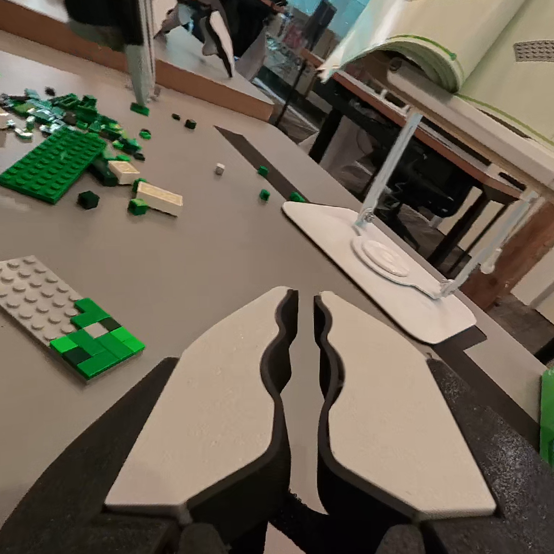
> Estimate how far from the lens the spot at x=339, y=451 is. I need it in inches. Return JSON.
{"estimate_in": 2.7}
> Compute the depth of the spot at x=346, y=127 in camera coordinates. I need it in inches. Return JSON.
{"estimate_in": 105.6}
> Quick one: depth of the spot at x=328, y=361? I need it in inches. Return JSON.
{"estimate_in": 3.7}
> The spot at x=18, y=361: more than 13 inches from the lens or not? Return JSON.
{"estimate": false}
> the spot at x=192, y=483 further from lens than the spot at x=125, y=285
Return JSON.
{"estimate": false}
